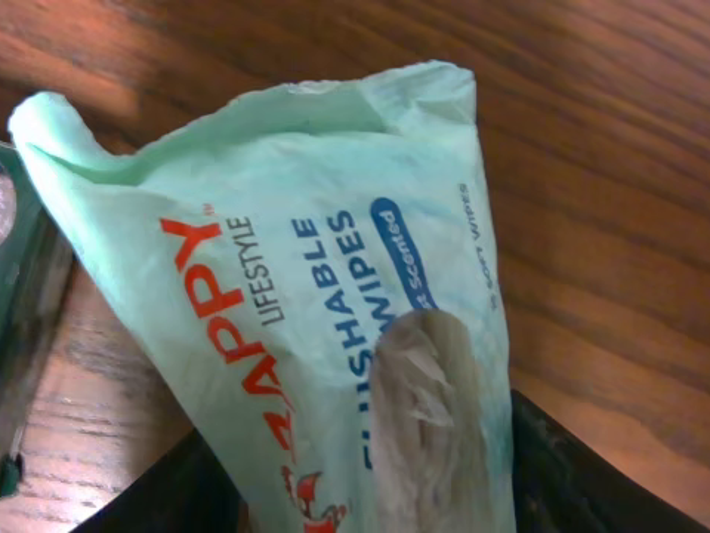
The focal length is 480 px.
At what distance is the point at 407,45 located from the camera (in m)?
0.104

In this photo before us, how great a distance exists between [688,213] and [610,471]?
86mm

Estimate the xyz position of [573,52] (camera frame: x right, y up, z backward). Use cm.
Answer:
(5.2, 5.0, -11.3)

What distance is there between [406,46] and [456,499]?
89mm

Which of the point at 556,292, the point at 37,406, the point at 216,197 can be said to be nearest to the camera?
the point at 216,197

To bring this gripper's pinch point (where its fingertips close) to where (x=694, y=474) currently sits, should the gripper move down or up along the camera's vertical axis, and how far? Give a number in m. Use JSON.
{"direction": "down", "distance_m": 0.020}

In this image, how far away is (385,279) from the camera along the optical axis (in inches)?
2.73

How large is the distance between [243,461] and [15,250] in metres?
0.044

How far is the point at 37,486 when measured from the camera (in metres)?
0.093

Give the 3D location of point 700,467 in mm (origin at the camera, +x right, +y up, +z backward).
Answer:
(91, -53, -126)

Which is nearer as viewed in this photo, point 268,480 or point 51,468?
point 268,480

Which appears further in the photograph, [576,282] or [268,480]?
[576,282]

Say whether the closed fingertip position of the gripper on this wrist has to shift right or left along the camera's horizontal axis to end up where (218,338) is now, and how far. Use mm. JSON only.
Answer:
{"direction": "left", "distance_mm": 18}

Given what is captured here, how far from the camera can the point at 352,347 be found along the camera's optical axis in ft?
0.219

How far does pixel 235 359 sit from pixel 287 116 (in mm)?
37

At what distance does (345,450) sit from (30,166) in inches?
2.31

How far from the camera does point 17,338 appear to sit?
0.074 meters

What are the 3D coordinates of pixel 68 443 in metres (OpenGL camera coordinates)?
(-0.056, -0.035, -0.093)

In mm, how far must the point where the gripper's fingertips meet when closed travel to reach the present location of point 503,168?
68

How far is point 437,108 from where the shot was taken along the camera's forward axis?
0.257 feet

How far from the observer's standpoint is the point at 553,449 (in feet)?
0.228

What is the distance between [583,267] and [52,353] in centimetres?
11.7

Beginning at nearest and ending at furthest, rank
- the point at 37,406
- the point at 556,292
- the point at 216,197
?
the point at 216,197 → the point at 37,406 → the point at 556,292

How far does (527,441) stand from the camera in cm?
7.4

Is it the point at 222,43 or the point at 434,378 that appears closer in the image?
the point at 434,378

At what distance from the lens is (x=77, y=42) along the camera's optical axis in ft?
0.297

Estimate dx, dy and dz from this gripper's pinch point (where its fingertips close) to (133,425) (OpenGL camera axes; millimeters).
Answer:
(-44, 2, -1)
